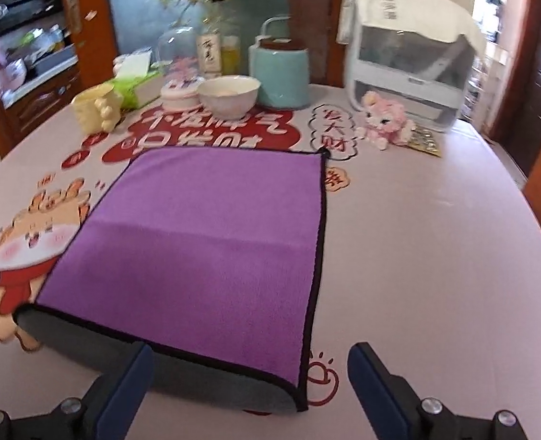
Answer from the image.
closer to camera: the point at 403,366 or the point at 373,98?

The point at 403,366.

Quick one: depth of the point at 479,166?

46.8 cm.

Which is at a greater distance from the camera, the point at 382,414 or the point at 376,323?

The point at 376,323.

